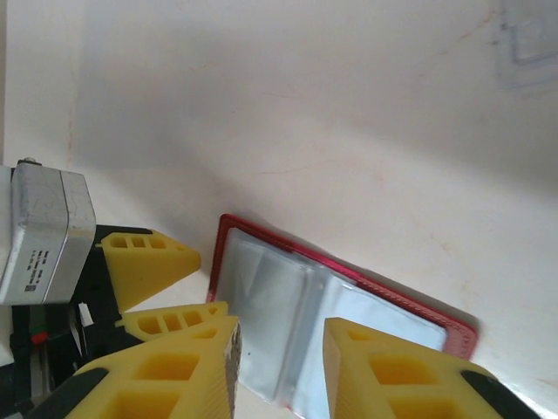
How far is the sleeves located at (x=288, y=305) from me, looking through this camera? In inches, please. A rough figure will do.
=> 8 in
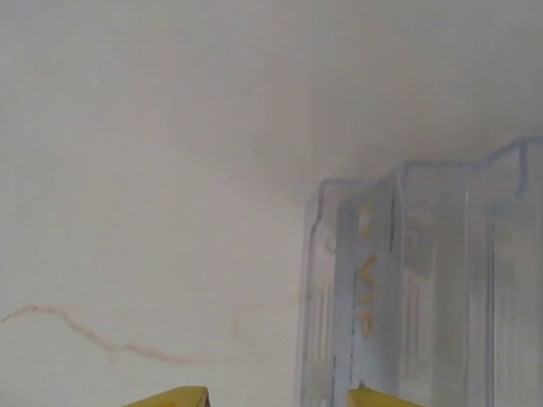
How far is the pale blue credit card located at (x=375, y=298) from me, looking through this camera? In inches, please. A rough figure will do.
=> 7 in
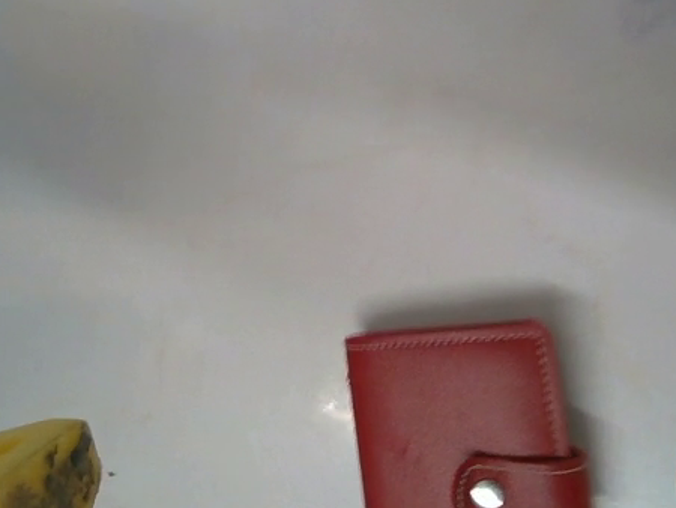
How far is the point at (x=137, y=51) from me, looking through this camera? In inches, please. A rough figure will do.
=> 12 in
